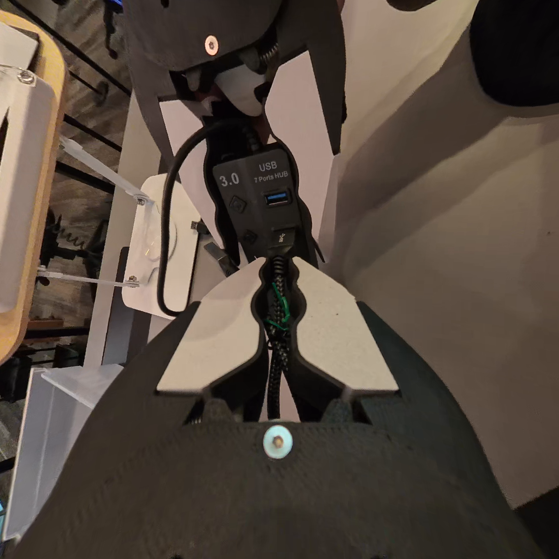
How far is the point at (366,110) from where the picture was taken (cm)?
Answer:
Roughly 23.8 centimetres.
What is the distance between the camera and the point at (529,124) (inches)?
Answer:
Looks like 6.9 inches.
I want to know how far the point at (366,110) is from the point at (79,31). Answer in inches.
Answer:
My estimate is 181.3 inches.
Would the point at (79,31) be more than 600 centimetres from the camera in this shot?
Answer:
no
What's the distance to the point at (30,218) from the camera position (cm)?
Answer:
It's roughly 21.2 centimetres from the lens.
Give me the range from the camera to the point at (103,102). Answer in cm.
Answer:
It's 227.5 centimetres away.
